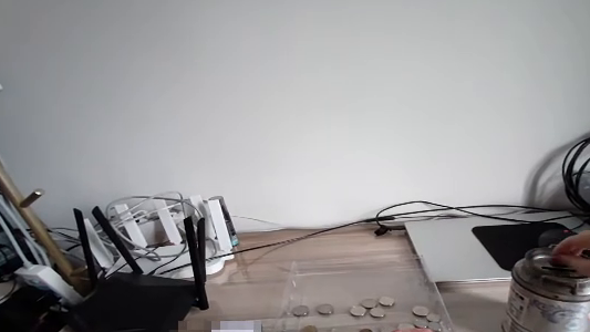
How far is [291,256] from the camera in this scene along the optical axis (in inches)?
28.93

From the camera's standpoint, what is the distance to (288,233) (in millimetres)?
877

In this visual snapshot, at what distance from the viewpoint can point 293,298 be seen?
0.580 meters

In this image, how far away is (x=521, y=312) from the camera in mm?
386

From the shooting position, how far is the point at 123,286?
25.57 inches

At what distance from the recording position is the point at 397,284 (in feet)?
1.884

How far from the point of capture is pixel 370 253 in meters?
0.696
